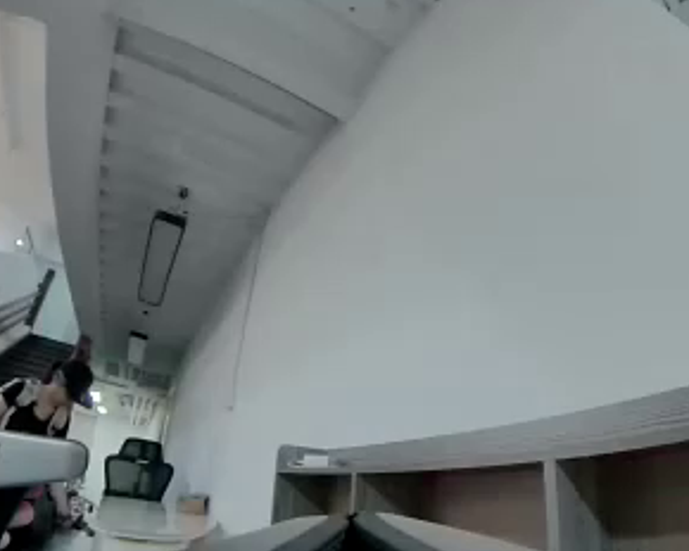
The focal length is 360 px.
**What's the camera's distance to the point at column 124, row 264, in meters?**
2.89

**Say the depth of the point at column 495, row 409. Give it in meters.**
0.46

**please estimate depth for the point at column 485, row 502
Give it in meters.**
0.41

**From the camera's viewpoint, is the point at column 645, row 98 closer in than the point at column 136, row 390?**
yes

**how far the point at column 124, row 264 from the point at column 150, row 77
Give it in meters.**
1.76

**I'm checking: the point at column 165, row 355 further than 7 m from the camera?**
no

**Distance of the point at column 150, row 77 from the lens, in meters?**
1.71

